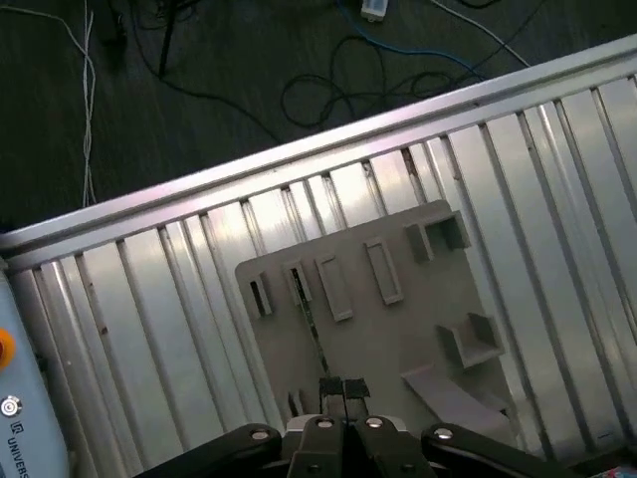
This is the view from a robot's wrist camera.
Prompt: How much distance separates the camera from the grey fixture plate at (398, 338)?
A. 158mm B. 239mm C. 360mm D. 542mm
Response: C. 360mm

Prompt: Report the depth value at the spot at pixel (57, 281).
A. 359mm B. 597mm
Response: A. 359mm

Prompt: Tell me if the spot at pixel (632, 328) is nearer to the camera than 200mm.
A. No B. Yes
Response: A. No

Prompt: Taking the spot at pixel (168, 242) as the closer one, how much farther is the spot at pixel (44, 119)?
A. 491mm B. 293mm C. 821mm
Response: C. 821mm

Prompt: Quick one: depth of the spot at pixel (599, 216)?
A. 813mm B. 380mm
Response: B. 380mm

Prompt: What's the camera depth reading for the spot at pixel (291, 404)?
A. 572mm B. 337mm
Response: B. 337mm

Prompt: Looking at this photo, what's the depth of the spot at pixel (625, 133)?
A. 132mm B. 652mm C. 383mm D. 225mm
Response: C. 383mm

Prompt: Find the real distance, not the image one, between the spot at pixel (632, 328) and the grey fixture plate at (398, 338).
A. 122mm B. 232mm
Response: B. 232mm

